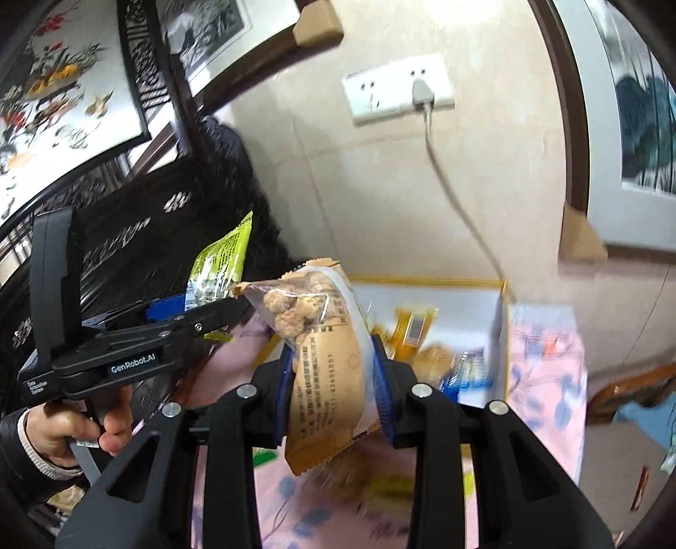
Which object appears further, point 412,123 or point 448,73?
point 412,123

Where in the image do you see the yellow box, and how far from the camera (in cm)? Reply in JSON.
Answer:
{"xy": [500, 304], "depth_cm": 34.1}

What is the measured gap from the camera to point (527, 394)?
27.8 cm

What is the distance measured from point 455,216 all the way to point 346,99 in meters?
0.275

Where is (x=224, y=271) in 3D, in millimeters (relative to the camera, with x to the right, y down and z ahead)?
(-85, -4, 185)

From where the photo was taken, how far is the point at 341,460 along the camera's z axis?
0.893ft

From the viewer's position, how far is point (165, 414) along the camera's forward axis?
6.0 cm

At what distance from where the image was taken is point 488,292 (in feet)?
1.119

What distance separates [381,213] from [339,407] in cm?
42.6

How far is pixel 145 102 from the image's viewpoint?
36.2 cm

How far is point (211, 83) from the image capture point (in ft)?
1.397

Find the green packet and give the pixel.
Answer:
(219, 257)

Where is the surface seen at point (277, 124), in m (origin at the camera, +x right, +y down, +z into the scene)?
(-0.119, -0.309, 0.456)

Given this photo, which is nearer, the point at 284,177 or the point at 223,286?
the point at 223,286

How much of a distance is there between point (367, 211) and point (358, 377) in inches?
16.81

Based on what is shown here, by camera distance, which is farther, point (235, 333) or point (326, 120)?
point (235, 333)

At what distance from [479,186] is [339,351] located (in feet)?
1.256

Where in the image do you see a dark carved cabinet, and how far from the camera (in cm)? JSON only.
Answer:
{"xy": [126, 236], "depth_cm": 37.2}

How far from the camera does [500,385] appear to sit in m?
0.246

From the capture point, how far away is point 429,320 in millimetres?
405
